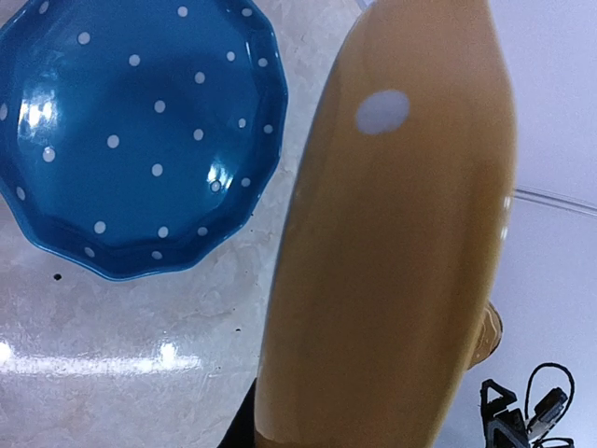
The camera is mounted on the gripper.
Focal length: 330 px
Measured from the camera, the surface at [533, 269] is 28.8 inches away.
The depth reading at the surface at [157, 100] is 6.7 inches.
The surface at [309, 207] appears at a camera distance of 2.7 inches.
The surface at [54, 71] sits 4.7 inches from the camera.
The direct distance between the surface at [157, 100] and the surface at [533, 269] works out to 36.5 inches.
